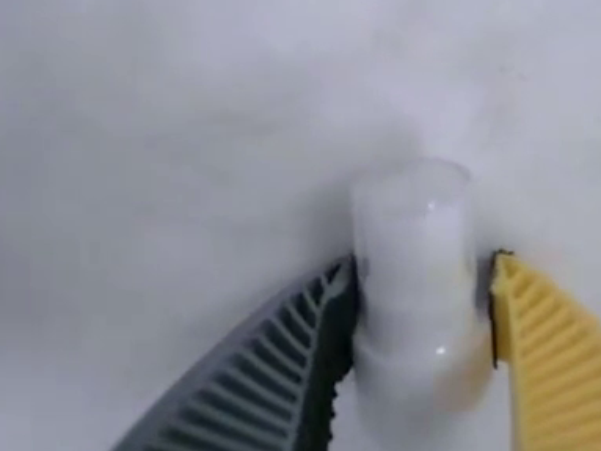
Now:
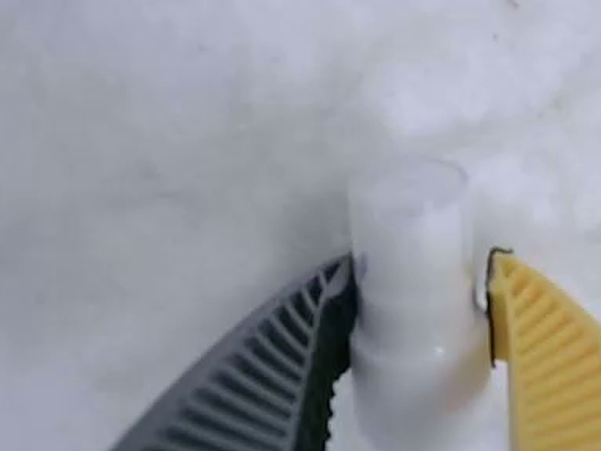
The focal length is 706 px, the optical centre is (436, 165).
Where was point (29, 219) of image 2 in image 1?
out of view
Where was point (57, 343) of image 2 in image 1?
out of view
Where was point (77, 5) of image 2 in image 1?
out of view
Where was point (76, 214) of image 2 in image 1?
out of view
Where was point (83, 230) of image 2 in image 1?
out of view
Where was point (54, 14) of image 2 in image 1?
out of view
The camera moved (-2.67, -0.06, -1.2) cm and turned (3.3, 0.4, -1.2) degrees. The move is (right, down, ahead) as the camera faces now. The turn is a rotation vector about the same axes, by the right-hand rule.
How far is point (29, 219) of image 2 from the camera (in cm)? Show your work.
In image 1: out of view, so can't triangulate
Depth by eye: about 14.1 cm
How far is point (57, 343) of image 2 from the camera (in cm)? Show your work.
In image 1: out of view, so can't triangulate
Depth by eye: about 14.5 cm
